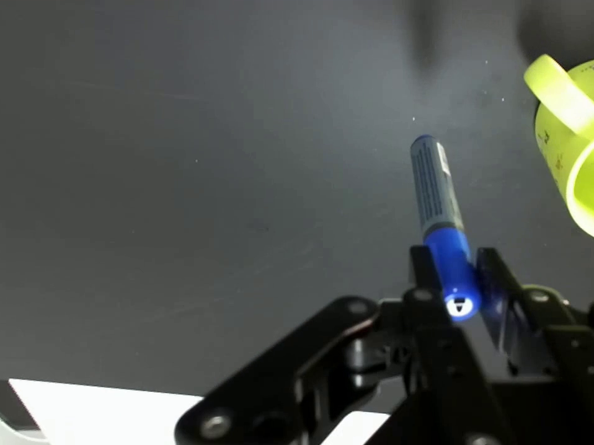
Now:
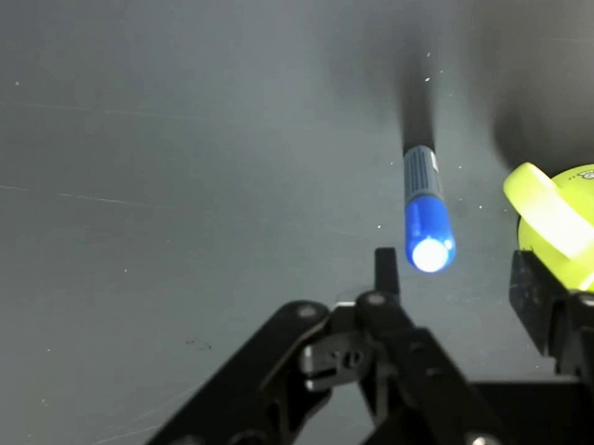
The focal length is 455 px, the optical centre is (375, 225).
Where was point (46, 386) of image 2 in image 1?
[132, 263]
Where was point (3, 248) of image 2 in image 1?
[93, 143]
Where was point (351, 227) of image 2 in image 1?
[389, 120]
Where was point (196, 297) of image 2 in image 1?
[256, 185]
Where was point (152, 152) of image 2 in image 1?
[218, 54]
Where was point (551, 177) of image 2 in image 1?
[566, 69]
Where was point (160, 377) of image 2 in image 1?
[225, 255]
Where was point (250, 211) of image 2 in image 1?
[302, 106]
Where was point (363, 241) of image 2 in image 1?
[399, 132]
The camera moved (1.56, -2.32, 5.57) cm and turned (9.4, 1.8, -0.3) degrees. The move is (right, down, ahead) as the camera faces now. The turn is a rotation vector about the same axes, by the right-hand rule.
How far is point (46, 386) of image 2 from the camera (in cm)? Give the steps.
Match in image 1: (132, 263)
Lens distortion: small
Without the rotation = (132, 263) rotated by (-9.4, -1.8, 0.3) degrees = (106, 340)
Disparity in x = 106 − 46 = 60 px
Pixels from centre = 106 − 375 = -269 px
Depth = (focal length × move right − pixels from centre × move ahead) ÷ disparity = (455 × 1.56 − (-269) × 5.57) ÷ 60 = (709.8 − (-1498.33)) ÷ 60 = 2208.13 ÷ 60 = 36.8 cm
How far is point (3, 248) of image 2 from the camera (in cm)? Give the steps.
Match in image 1: (93, 143)
Lens distortion: small
Without the rotation = (93, 143) rotated by (-9.4, -1.8, 0.3) degrees = (78, 216)
Disparity in x = 78 − 3 = 75 px
Pixels from centre = 78 − 375 = -297 px
Depth = (focal length × move right − pixels from centre × move ahead) ÷ disparity = (455 × 1.56 − (-297) × 5.57) ÷ 75 = (709.8 − (-1654.29)) ÷ 75 = 2364.09 ÷ 75 = 31.5 cm
